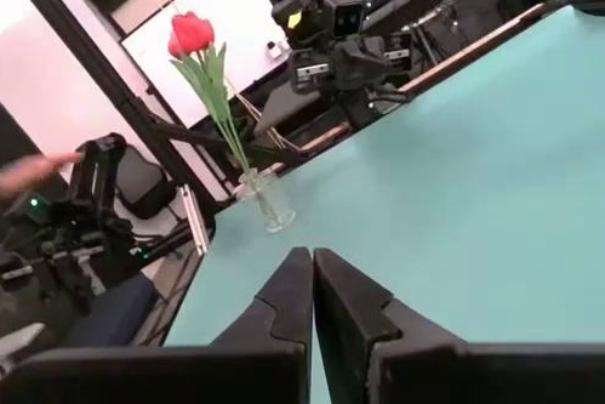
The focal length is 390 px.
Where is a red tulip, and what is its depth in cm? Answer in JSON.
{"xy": [192, 38], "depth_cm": 57.4}
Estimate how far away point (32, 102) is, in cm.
303.8
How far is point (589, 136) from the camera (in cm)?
36.6
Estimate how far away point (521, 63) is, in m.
0.581
